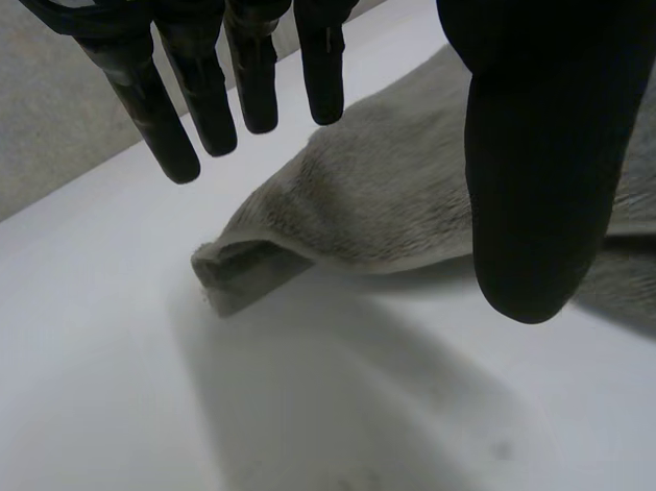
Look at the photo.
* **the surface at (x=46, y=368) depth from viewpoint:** 11.6in.
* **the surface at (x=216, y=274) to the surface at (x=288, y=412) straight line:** 4.5in.
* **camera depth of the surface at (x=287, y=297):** 10.8in.
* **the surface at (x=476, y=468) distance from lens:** 6.8in.
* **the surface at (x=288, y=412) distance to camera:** 8.6in.
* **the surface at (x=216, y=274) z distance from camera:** 11.4in.
